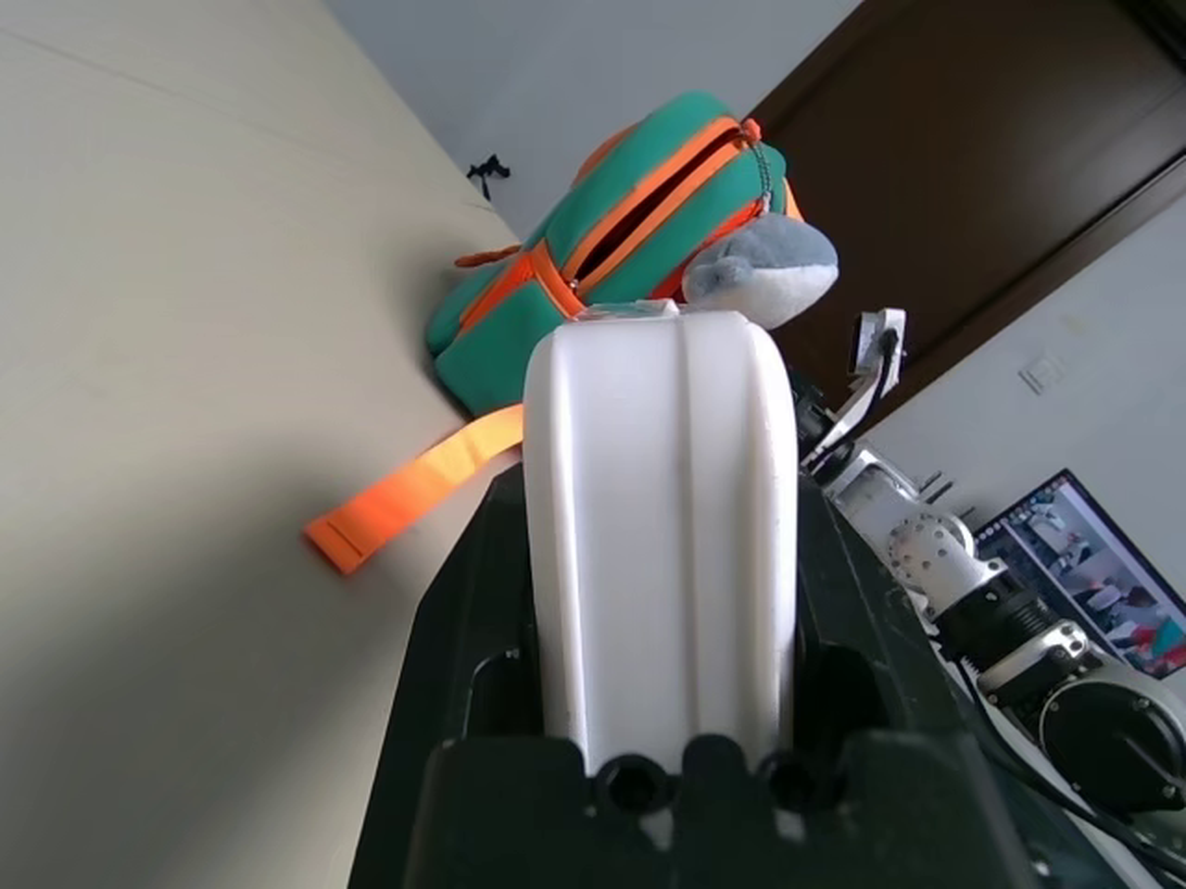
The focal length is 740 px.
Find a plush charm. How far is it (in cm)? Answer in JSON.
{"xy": [768, 269], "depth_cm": 41.7}
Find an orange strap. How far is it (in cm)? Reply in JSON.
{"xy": [353, 532], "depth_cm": 31.5}
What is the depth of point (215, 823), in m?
0.198
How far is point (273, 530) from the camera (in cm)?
28.4
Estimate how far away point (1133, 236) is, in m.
2.096
